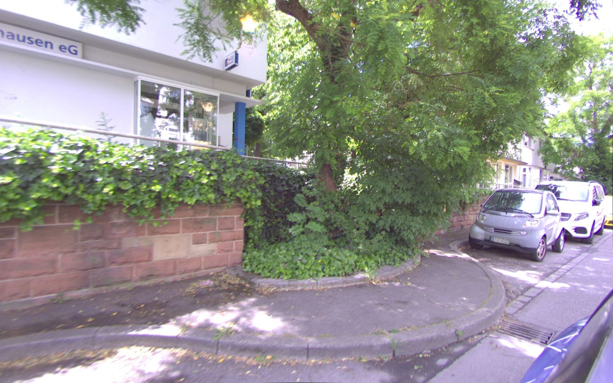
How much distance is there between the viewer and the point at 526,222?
23.0 ft

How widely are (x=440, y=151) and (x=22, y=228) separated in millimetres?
4567

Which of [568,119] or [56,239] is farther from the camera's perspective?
[568,119]

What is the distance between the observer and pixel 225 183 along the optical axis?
14.4 feet

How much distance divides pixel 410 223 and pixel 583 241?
8.09 metres

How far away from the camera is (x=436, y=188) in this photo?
5160mm

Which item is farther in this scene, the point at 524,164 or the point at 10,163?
the point at 524,164

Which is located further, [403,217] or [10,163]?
[403,217]

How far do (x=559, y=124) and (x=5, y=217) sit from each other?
33.1 meters

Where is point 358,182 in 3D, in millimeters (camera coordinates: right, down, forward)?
(1005, -88, 5721)

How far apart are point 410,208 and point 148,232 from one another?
4.17 m

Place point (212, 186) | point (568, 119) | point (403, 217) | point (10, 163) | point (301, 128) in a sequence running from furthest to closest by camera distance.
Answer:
1. point (568, 119)
2. point (403, 217)
3. point (301, 128)
4. point (212, 186)
5. point (10, 163)

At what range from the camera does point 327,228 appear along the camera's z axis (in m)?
5.33

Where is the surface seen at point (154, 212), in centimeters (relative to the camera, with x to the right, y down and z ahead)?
(-184, 30, 394)

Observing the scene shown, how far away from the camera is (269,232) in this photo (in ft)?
19.4

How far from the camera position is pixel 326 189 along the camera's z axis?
5533 mm

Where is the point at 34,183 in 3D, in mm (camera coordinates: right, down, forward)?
(-2571, -36, 3038)

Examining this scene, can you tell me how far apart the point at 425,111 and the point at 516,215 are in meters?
4.74

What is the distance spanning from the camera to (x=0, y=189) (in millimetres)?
2865

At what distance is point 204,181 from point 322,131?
5.78 feet

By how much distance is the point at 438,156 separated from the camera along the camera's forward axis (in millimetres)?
3974

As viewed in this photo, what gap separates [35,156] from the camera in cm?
311

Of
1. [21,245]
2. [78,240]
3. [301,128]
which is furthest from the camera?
[301,128]
